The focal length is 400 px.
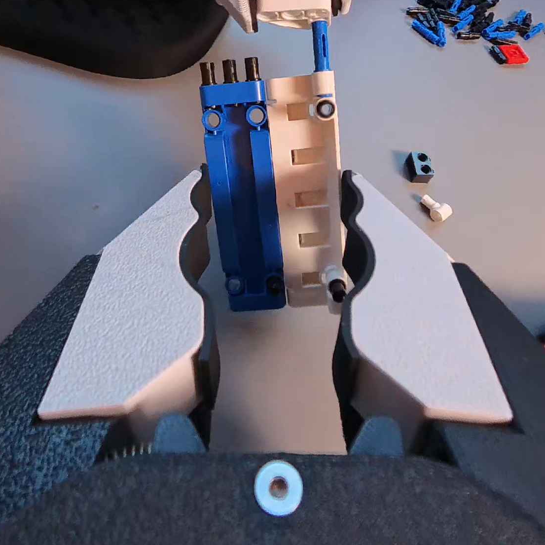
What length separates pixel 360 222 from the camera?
0.340ft

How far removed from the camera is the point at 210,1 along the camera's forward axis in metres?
0.232

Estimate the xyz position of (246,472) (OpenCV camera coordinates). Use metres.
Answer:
(-0.003, 0.025, 0.056)

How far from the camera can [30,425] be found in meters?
0.065

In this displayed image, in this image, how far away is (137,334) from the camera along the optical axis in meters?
0.077

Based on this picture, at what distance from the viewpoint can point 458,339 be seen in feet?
0.248

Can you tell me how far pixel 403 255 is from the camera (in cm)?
9.4

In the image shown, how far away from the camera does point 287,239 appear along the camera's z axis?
144 mm

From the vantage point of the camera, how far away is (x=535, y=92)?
0.828ft

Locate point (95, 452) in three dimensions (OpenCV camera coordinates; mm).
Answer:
(-25, 24, 62)

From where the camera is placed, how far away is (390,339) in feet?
0.249
